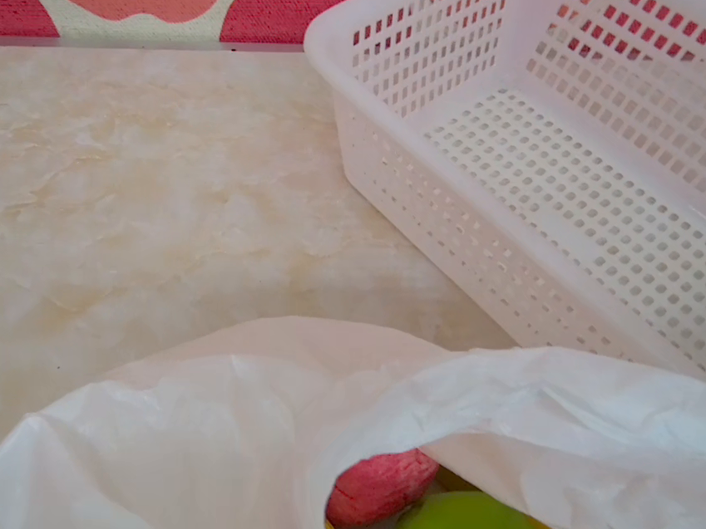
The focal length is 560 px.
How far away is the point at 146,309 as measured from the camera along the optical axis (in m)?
0.349

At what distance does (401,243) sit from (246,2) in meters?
0.272

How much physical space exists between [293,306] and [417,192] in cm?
10.2

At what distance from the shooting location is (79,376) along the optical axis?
313mm

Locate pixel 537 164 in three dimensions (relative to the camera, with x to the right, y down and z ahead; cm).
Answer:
(13.7, -6.9, 47.6)

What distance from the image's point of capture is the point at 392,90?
44.3 centimetres

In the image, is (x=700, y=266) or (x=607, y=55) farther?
(x=607, y=55)

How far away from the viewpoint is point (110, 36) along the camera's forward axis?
1.723ft

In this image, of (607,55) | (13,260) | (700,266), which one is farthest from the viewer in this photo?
(607,55)

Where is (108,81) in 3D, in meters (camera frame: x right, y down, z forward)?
(-0.210, -0.145, 0.466)

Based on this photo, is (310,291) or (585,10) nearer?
(310,291)

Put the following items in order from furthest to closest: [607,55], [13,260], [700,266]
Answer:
[607,55]
[700,266]
[13,260]

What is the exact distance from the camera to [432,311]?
387 mm

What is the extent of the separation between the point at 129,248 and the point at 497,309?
0.811 feet

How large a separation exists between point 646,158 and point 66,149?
447mm

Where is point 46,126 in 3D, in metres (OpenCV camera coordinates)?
(-0.246, -0.103, 0.426)

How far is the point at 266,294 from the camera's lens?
0.372m

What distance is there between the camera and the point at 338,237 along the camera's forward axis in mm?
410

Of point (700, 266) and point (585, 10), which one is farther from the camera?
point (585, 10)

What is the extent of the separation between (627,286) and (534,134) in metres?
0.141

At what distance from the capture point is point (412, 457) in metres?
0.260

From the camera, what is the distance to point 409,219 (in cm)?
39.2

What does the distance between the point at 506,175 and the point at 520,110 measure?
7.7 cm
